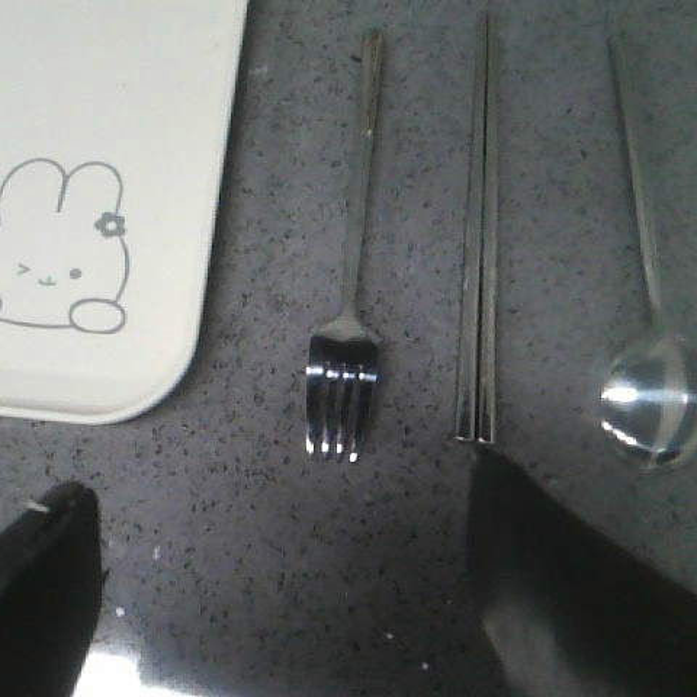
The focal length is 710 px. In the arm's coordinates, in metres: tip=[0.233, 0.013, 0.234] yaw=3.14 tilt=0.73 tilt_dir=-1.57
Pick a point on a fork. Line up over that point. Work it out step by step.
Fork: at (341, 373)
Where the gripper would land: (296, 571)
Gap right in the picture ~ 0.017 m
Gap up in the picture ~ 0.064 m
Picture right, in the arm's axes = (cos(yaw), sin(yaw)) = (cos(3.14), sin(3.14)) = (-1.000, 0.002)
Picture up, in the arm's axes = (-sin(yaw), cos(yaw)) = (-0.002, -1.000)
Move = gap right * picture right + gap up * picture up = 0.017 * (-1.000, 0.002) + 0.064 * (-0.002, -1.000) = (-0.017, -0.064) m
Target = tip + move = (0.233, 0.013) + (-0.017, -0.064) = (0.216, -0.051) m
Distance to move = sqrt((-0.017)**2 + (-0.064)**2) = 0.066 m
Lined up already (within 0.02 m)? 0.066 >= 0.02, so no
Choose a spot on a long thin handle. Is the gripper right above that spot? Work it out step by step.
Long thin handle: at (371, 76)
Where the gripper would land: (296, 571)
Gap right in the picture ~ 0.037 m
Gap up in the picture ~ 0.194 m
Picture right, in the arm's axes = (cos(yaw), sin(yaw)) = (cos(3.14), sin(3.14)) = (-1.000, 0.002)
Picture up, in the arm's axes = (-sin(yaw), cos(yaw)) = (-0.002, -1.000)
Move = gap right * picture right + gap up * picture up = 0.037 * (-1.000, 0.002) + 0.194 * (-0.002, -1.000) = (-0.037, -0.194) m
Target = tip + move = (0.233, 0.013) + (-0.037, -0.194) = (0.196, -0.181) m
Distance to move = sqrt((-0.037)**2 + (-0.194)**2) = 0.197 m
Lined up (within 0.02 m)? 0.197 >= 0.02, so no
